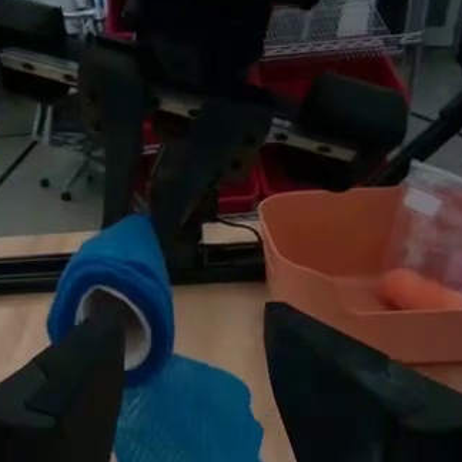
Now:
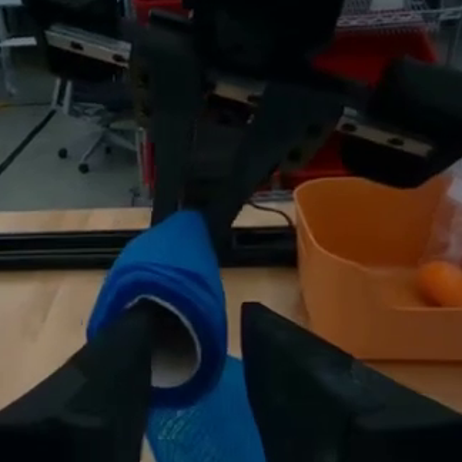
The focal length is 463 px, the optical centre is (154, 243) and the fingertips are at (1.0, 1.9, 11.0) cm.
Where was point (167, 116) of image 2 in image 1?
[117, 131]
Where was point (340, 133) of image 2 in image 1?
[275, 143]
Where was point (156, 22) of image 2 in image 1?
[101, 43]
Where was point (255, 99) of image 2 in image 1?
[196, 112]
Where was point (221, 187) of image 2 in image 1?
[170, 194]
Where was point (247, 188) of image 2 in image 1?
[193, 195]
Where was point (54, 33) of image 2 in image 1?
[7, 55]
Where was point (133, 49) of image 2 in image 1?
[80, 68]
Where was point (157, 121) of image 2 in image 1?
[108, 137]
